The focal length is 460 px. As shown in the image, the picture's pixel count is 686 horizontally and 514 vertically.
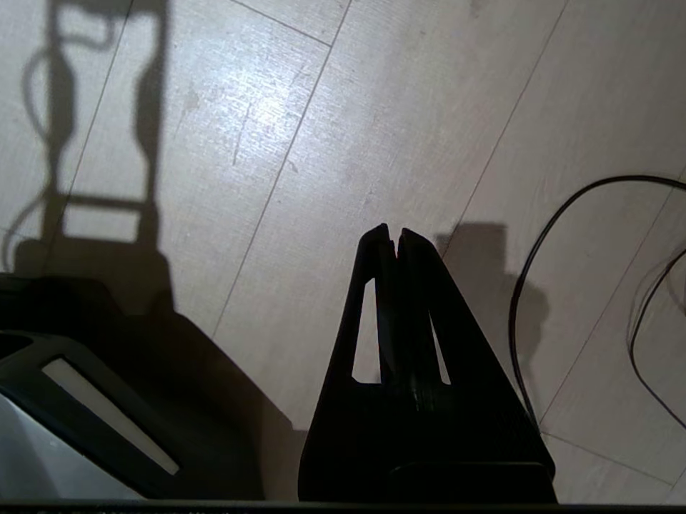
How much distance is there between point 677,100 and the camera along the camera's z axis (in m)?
0.474

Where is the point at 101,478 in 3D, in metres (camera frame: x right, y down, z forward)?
(-0.152, 0.140, 0.294)

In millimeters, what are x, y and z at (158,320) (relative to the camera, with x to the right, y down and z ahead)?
(-210, 72, 533)

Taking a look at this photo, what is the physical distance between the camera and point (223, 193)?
19.80 inches

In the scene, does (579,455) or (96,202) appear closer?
(96,202)

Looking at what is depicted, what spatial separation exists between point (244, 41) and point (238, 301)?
27.5 centimetres

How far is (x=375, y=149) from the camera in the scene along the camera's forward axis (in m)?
0.490

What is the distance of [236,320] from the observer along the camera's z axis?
20.93 inches

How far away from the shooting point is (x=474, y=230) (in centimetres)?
50.5

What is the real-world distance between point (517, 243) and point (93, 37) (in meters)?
0.493

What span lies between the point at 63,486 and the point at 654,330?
1.951 ft

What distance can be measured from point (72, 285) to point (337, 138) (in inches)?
13.34

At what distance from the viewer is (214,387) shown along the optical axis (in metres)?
0.548

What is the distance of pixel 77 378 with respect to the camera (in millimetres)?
326

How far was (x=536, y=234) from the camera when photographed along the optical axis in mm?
504

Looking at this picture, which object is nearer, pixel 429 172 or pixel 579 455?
pixel 429 172

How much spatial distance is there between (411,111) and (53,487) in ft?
1.421

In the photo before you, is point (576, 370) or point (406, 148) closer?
point (406, 148)

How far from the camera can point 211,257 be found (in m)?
0.518

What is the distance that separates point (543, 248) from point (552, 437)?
241mm

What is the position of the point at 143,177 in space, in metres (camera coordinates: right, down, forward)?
(-0.213, -0.085, 0.501)
